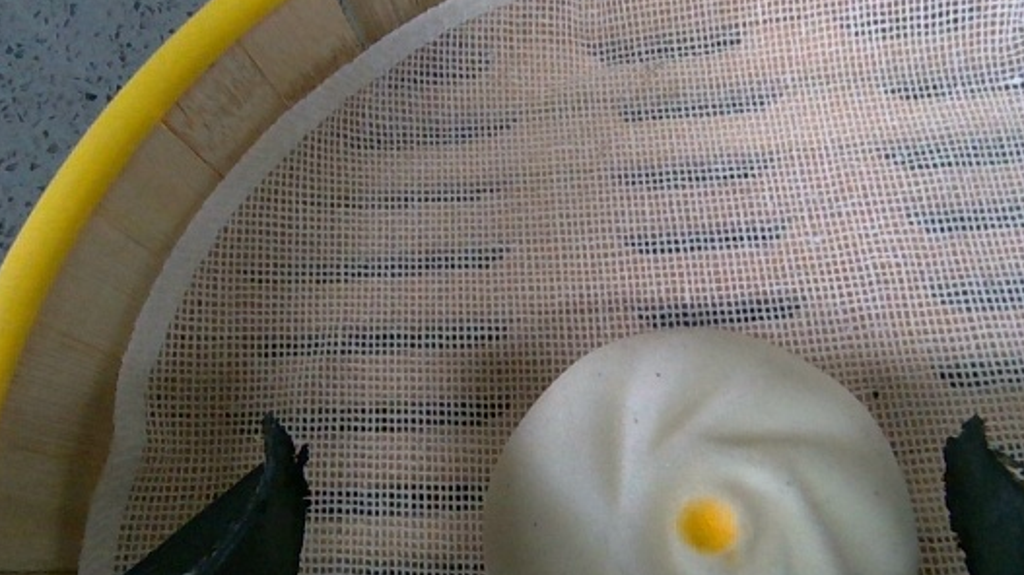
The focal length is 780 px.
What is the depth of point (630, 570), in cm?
8.6
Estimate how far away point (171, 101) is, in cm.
11.5
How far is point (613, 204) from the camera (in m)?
0.139
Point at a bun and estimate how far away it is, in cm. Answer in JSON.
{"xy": [690, 558], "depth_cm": 8.5}
